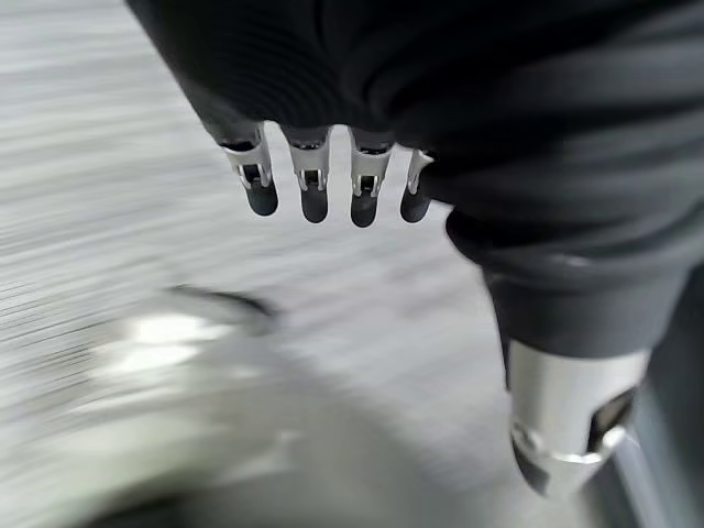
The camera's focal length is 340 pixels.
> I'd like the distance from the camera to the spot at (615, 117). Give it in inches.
The spot at (615, 117) sits about 2 in away.
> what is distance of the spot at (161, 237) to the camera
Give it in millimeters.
I'd say 576 mm.
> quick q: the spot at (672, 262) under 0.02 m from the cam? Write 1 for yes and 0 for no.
0
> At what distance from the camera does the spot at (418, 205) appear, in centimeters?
About 18 cm.
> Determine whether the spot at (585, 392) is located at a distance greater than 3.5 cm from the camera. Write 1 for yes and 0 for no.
1
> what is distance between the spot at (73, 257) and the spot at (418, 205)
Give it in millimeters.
The distance is about 591 mm.
